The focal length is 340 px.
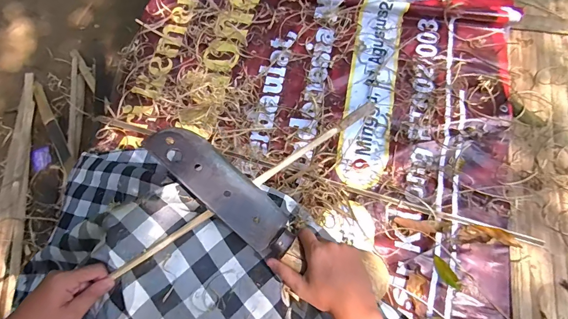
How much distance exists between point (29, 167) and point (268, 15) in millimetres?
962

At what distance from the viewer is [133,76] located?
768mm

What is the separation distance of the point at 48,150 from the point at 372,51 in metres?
1.107

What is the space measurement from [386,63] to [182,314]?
63.6cm

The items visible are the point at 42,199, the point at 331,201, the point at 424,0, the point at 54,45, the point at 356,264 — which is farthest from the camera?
the point at 54,45

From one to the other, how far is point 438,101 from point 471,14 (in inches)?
9.21

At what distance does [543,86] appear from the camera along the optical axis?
746mm

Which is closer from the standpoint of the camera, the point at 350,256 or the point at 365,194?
the point at 350,256

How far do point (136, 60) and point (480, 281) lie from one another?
0.828m

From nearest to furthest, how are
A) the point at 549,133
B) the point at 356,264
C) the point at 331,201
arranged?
the point at 356,264 < the point at 331,201 < the point at 549,133

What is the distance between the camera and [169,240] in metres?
0.449

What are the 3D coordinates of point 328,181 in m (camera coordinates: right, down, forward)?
(0.084, 0.041, 0.643)

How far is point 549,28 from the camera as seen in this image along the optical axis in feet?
2.640

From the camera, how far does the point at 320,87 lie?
74.5cm

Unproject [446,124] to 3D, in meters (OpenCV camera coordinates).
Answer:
(0.338, -0.072, 0.708)

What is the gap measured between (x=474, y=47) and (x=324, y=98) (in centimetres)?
37.7

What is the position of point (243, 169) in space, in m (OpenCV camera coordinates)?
(-0.080, 0.020, 0.681)

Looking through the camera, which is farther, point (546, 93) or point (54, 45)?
point (54, 45)

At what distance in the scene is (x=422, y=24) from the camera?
2.634 feet

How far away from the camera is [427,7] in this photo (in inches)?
32.05

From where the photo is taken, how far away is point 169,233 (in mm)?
453

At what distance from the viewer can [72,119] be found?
3.925 ft
